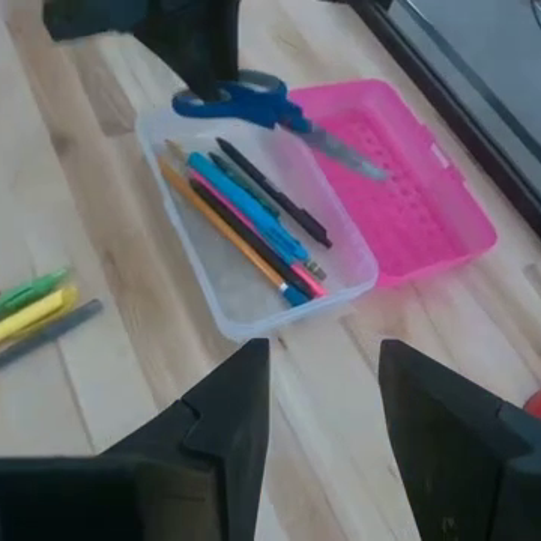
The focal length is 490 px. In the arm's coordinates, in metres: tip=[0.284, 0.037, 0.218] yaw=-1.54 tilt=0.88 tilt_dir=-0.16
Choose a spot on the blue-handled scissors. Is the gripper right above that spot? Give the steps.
Blue-handled scissors: pixel (242, 102)
Where the gripper would land: (210, 476)
Error right in the image ≈ -0.005 m (measured in the arm's xy plane; from this camera angle, the point appears right of the landing spot)
Error up in the image ≈ 0.229 m
Image right, in the arm's axes = (cos(yaw), sin(yaw)) = (cos(-1.54), sin(-1.54)) = (0.031, -1.000)
Image up, in the arm's axes = (-sin(yaw), cos(yaw)) = (1.000, 0.031)
Move = error right × image right + error up × image up = -0.005 × (0.031, -1.000) + 0.229 × (1.000, 0.031) = (0.229, 0.012) m
Goal = tip + move = (0.284, 0.037) + (0.229, 0.012) = (0.513, 0.049) m
Length of the move = √(0.229² + 0.012²) = 0.229 m
Lined up (within 0.02 m)? 0.229 ≥ 0.02, so no
